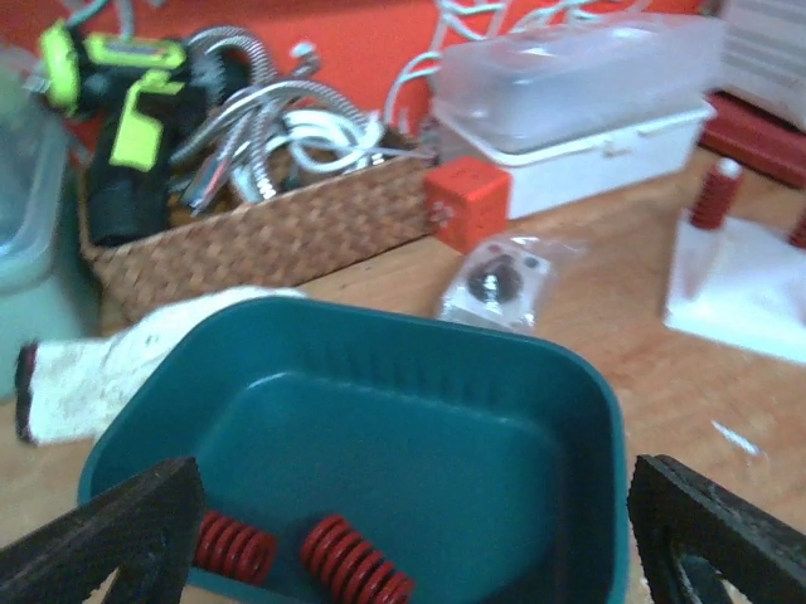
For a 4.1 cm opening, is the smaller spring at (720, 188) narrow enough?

Yes

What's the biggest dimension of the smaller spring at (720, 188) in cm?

About 6.1 cm

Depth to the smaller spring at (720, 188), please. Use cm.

About 41.4 cm

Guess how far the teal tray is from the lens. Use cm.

About 29.8 cm

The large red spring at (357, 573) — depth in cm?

About 22.1 cm

